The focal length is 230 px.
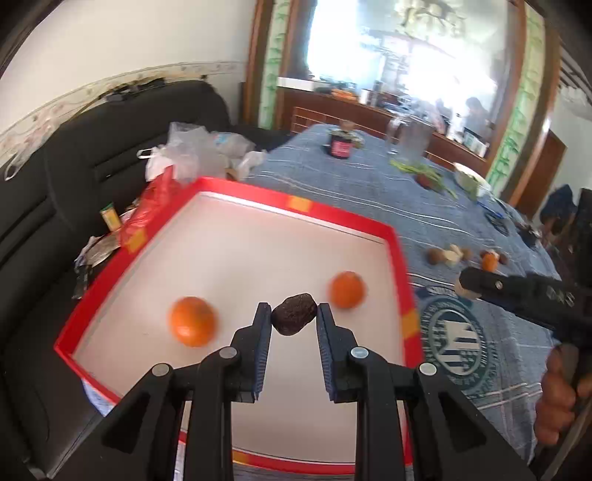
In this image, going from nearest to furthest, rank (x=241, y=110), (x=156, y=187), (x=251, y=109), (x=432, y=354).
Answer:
(x=432, y=354), (x=156, y=187), (x=251, y=109), (x=241, y=110)

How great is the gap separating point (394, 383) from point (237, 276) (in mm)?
164

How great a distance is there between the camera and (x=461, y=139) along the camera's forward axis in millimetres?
837

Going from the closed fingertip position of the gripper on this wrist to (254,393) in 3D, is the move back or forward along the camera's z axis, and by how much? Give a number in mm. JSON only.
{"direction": "back", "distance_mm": 65}

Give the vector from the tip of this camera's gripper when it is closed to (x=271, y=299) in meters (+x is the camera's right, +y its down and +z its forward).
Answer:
(-0.019, 0.007, 0.062)

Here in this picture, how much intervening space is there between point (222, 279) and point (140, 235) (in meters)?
0.091

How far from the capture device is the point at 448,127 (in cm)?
81.2

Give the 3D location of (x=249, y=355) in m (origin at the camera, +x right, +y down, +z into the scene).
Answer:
(-0.017, 0.040, 0.079)

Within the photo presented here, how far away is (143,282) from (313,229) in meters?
0.197

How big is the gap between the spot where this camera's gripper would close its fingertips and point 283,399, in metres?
0.067

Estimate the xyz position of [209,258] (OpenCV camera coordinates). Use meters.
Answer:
(-0.081, 0.007, 0.210)

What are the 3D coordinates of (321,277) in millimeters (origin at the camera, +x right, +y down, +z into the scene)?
(27, 26, 222)

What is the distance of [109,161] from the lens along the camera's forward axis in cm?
62.0

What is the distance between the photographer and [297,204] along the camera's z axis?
0.911 ft

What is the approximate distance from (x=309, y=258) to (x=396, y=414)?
194 millimetres

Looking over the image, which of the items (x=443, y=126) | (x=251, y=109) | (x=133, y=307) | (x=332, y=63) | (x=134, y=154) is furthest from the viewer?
(x=251, y=109)

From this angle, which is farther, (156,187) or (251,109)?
(251,109)

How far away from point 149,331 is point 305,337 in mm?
124

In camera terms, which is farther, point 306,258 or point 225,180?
point 225,180

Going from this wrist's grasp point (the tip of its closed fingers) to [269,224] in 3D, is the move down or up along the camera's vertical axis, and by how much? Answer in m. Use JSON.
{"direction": "up", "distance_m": 0.066}

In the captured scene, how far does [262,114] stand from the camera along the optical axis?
1374mm

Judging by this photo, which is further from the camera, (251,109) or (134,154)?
(251,109)

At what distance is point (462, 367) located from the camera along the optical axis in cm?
16.8

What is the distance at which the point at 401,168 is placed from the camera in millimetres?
512

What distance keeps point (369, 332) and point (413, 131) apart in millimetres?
520

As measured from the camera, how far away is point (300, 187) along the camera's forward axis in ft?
1.162

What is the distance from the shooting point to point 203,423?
0.046 meters
